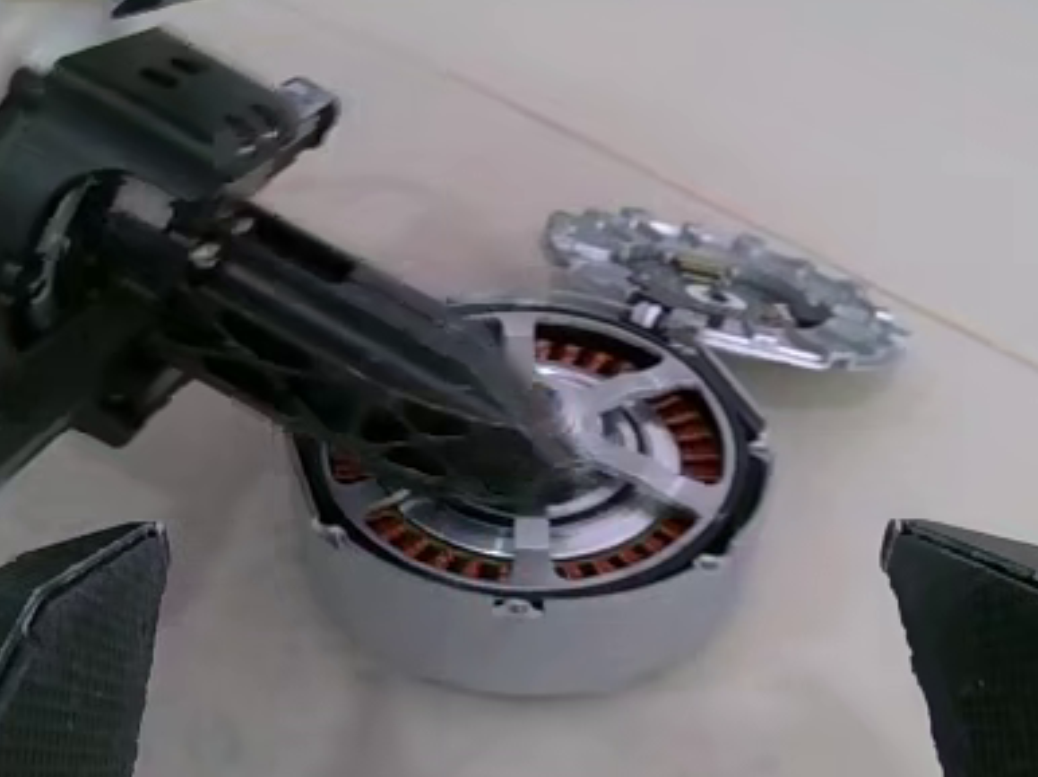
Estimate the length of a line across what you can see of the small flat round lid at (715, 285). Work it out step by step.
Physical span ≈ 9.1 cm
Edge pixels: (551, 219), (895, 357)
Span in the image = √((895 - 551)² + (357 - 219)²) = 371 px
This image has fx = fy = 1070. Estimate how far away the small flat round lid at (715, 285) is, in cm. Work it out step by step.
Distance = focal length × physical span / span in the image = 1070 × 9.1 / 371 = 26.2 cm
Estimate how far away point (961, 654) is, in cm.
8.8
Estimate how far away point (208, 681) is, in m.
0.191
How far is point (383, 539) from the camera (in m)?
0.184
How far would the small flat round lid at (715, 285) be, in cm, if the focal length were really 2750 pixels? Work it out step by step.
Distance = focal length × physical span / span in the image = 2750 × 9.1 / 371 = 67.5 cm
